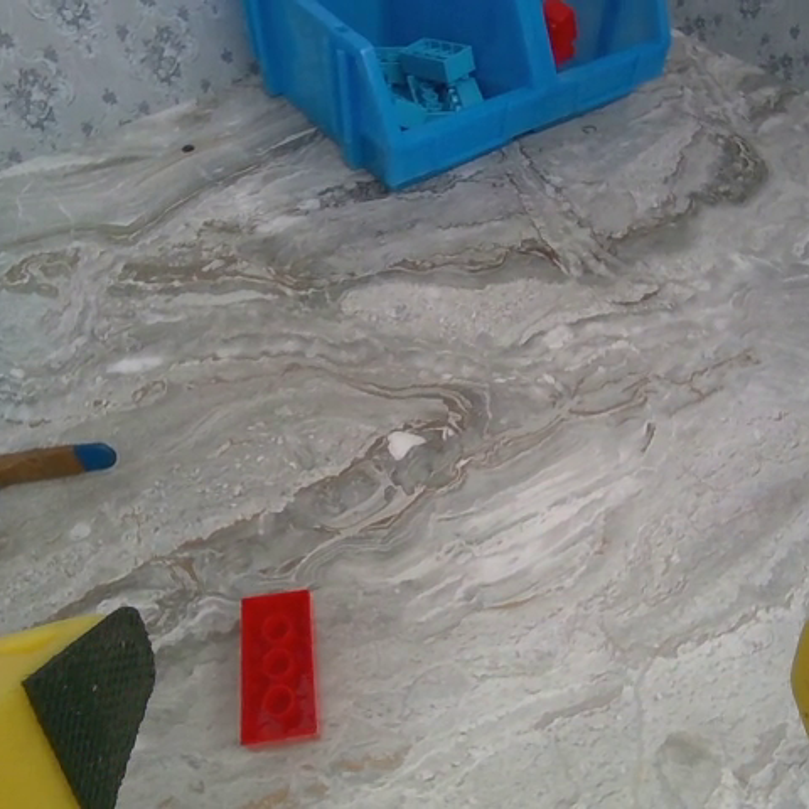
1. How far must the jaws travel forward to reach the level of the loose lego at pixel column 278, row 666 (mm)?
147 mm
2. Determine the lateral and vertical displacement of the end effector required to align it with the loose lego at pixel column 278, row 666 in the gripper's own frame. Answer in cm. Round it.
8 cm left, 16 cm down
